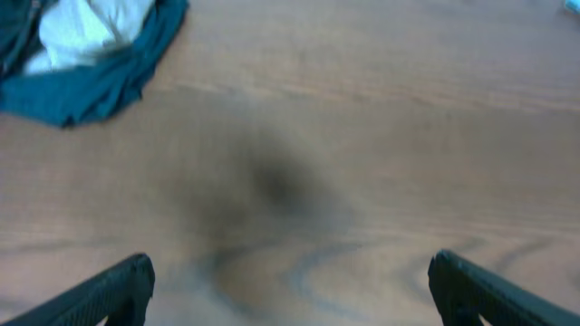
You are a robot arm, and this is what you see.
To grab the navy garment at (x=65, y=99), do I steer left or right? Left
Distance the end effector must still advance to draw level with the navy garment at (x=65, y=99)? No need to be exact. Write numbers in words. Twenty-two centimetres
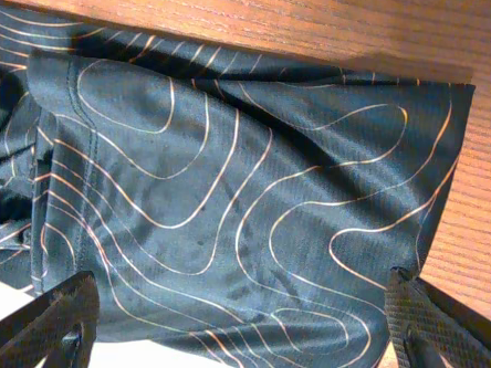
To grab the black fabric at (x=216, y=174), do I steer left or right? Left
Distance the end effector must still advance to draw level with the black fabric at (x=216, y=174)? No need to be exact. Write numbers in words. Nine centimetres
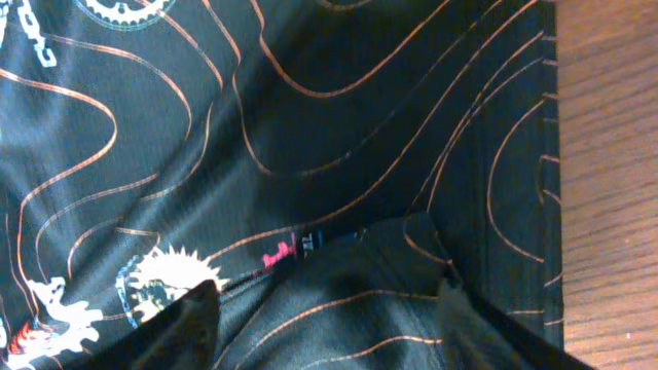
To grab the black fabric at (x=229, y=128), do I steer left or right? Left
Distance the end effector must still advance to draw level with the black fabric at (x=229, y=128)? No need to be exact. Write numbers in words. Three centimetres
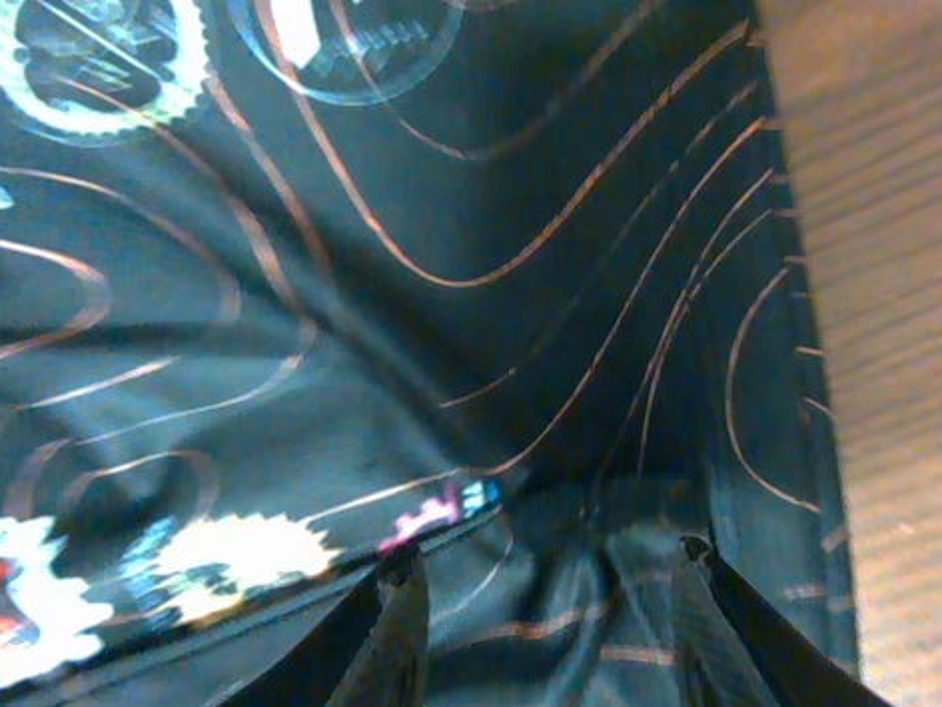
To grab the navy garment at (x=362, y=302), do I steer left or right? Left
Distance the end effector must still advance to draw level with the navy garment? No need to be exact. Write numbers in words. Five centimetres
